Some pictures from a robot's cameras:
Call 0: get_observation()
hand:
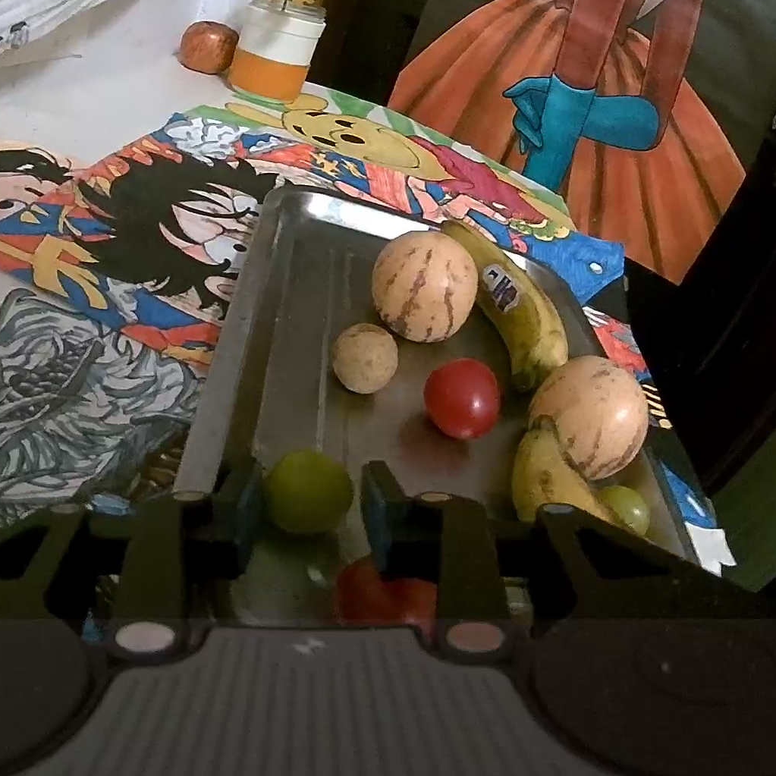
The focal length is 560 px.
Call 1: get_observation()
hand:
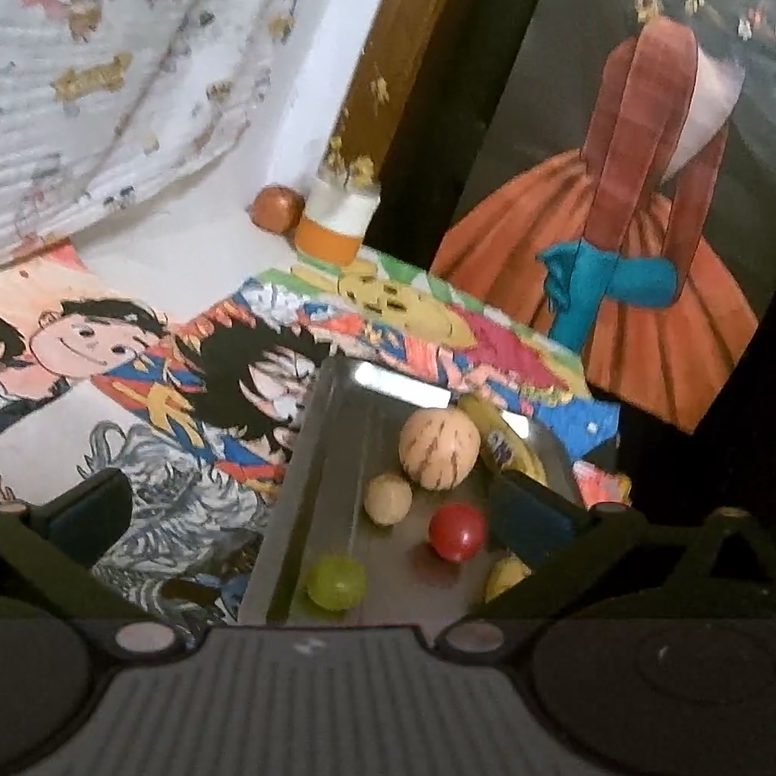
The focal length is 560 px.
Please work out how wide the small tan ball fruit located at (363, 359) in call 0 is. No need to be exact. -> 27 mm.
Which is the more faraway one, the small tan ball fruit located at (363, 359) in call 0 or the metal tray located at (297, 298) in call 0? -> The metal tray.
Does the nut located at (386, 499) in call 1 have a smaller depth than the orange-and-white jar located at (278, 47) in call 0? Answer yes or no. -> Yes.
